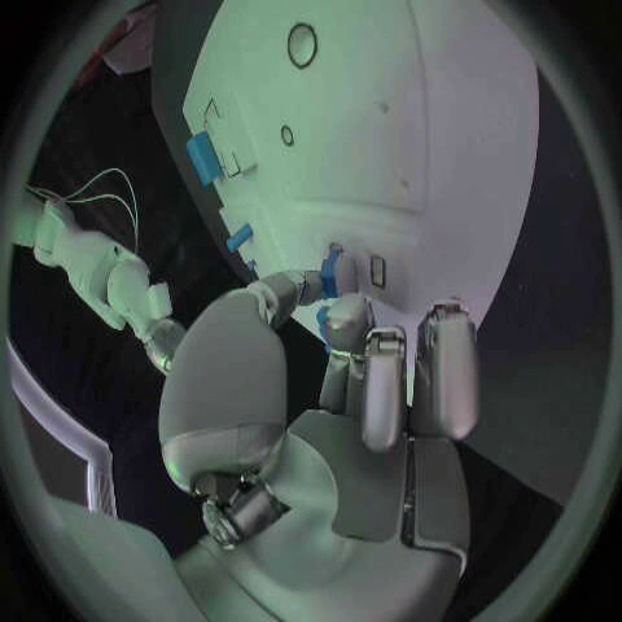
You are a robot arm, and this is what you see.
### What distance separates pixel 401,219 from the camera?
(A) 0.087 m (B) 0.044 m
A

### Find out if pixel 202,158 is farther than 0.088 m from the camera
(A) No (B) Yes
B

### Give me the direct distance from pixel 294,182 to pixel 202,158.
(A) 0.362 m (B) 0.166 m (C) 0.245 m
B

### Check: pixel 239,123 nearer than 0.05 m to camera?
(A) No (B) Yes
A

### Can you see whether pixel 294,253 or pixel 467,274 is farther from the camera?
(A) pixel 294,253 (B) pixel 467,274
A

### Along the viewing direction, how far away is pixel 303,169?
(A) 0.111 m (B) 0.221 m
A

